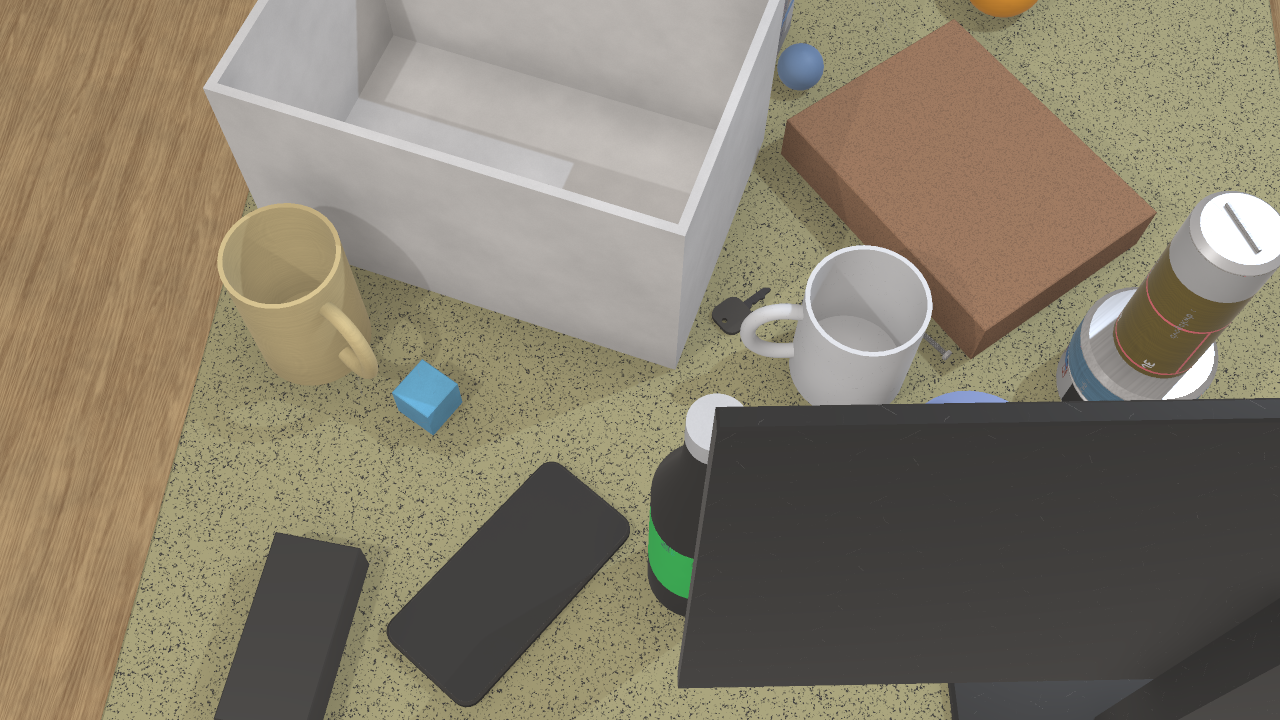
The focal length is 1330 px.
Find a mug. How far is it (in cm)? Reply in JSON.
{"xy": [856, 316], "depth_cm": 90.6}
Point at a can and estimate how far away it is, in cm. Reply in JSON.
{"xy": [1198, 285], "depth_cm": 72.0}
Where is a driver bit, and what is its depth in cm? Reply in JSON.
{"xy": [1243, 227], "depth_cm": 70.2}
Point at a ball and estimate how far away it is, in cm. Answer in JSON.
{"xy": [800, 66], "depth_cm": 96.8}
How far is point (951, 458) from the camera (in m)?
0.415
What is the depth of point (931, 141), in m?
0.925
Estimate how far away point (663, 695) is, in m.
0.796
